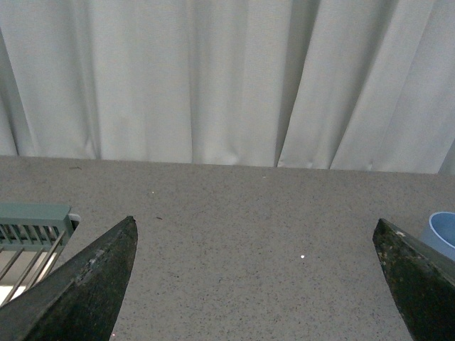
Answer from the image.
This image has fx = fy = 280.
(1) Side offset from my fingertips to the blue cup at (438, 236)?
Solution: 25 cm to the right
(2) From the hand camera, give the blue cup at (438, 236)'s vertical offset from the gripper centerline.
Solution: 17 cm down
(3) Would a 8.6 cm advance of the TCP along its approach vector fall short of the blue cup at (438, 236)? Yes or no?
Solution: yes
